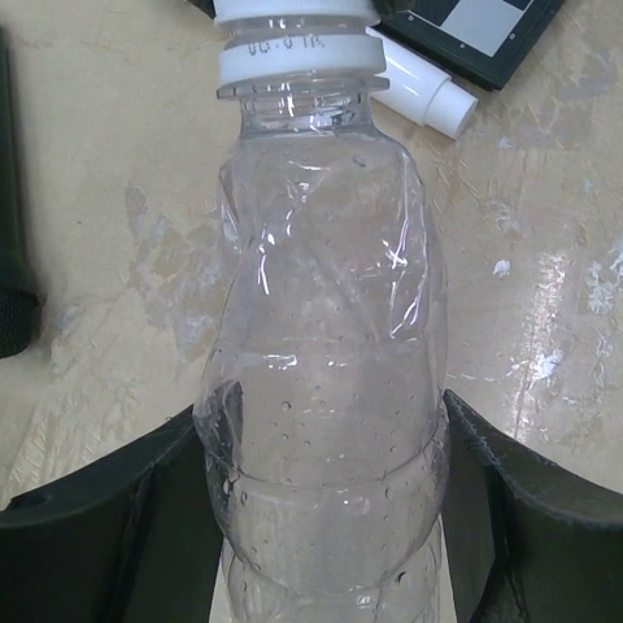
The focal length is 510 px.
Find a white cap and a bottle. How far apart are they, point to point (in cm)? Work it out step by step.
White cap: pixel (422, 94), depth ~ 28.0 cm
Bottle: pixel (321, 421), depth ~ 8.5 cm
Difference in the image plane ~ 14.7 cm
Depth difference = 28.0 - 8.5 = 19.5 cm
Total distance = sqrt(difference in the image plane**2 + depth difference**2) = sqrt(14.7**2 + 19.5**2) = 24.4 cm
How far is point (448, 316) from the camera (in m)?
0.28
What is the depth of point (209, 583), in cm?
11.4
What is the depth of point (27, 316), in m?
0.28
